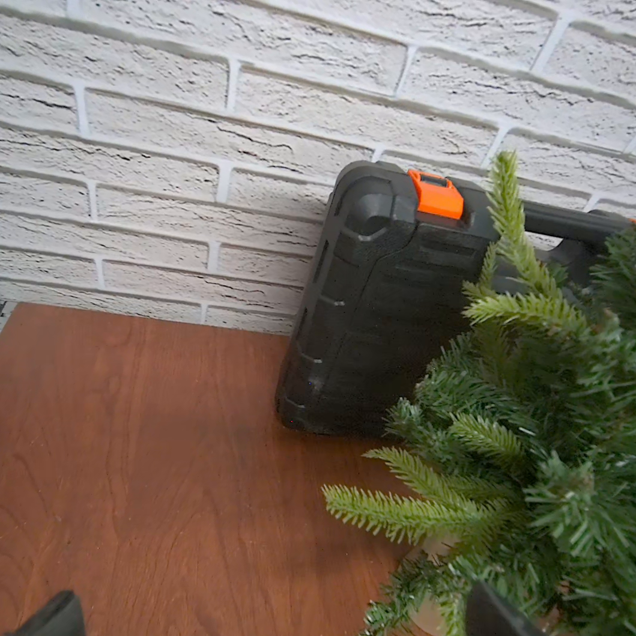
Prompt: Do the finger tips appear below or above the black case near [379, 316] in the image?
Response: below

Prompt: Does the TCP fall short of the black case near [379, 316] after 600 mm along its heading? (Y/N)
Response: N

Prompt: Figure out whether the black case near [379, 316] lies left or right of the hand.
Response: right

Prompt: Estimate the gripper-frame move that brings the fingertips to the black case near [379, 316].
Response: 90 mm to the right, 32 mm down, 273 mm forward

